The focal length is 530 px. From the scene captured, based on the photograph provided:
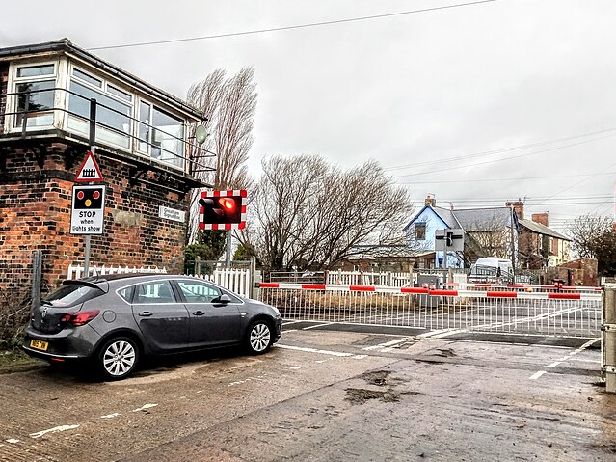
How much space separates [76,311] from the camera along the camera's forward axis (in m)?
7.19

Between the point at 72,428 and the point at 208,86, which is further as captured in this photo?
the point at 208,86

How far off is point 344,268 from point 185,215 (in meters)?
8.62

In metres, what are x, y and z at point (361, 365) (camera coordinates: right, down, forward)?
(0.85, 2.15, 8.49)

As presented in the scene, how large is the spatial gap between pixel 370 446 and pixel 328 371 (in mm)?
3363

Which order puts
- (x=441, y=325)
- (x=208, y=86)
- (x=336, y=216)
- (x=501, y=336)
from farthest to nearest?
1. (x=208, y=86)
2. (x=336, y=216)
3. (x=441, y=325)
4. (x=501, y=336)

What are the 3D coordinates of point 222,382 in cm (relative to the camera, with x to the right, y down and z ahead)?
(-115, 204, 721)

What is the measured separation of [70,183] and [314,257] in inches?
440

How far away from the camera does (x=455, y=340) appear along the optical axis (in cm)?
1127

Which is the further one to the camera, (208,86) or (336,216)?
(208,86)

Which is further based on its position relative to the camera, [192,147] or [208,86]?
[208,86]

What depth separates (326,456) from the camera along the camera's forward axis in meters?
4.37

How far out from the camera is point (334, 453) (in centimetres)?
444

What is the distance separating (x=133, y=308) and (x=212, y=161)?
16811 millimetres

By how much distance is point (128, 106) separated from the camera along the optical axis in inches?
553

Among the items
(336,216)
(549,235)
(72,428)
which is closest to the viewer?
(72,428)

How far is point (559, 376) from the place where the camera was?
24.8ft

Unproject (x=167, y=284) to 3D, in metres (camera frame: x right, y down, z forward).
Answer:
(-2.18, 0.82, 8.34)

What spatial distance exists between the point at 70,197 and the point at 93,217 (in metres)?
3.90

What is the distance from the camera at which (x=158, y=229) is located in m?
14.5

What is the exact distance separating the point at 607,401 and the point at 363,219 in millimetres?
15588

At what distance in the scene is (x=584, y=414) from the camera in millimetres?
5560

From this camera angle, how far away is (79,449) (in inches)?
184
